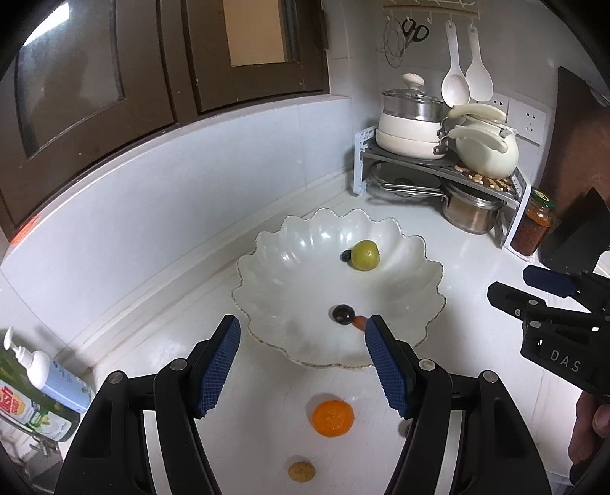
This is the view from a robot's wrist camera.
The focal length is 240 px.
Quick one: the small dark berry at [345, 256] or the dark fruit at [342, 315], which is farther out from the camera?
The small dark berry is farther.

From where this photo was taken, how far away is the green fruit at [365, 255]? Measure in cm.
That's 34.9 cm.

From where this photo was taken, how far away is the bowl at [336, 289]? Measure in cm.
It's 35.3 cm away.

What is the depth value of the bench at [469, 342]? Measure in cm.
Close to 25.9 cm.

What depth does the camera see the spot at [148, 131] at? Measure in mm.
Somewhere near 273 mm.

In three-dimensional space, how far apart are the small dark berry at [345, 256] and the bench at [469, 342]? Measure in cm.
Approximately 24.7 cm.

